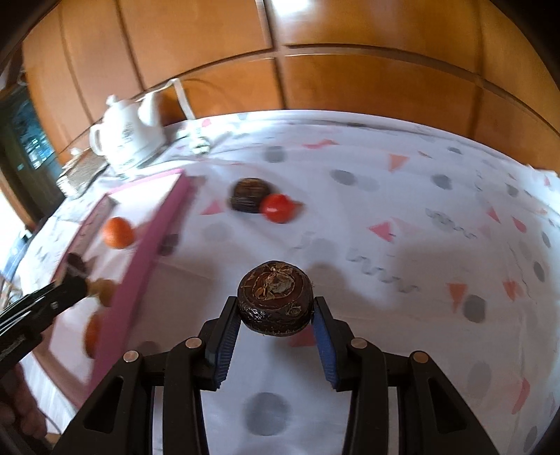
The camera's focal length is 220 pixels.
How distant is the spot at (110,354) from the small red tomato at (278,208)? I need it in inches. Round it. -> 8 inches.
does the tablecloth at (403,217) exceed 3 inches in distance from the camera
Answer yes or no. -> Yes.
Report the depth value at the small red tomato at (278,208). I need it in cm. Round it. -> 20 centimeters.
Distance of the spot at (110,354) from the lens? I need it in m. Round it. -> 0.12 meters.
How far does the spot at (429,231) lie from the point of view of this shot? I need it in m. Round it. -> 0.17 meters.
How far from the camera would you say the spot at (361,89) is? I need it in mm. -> 282 millimeters.
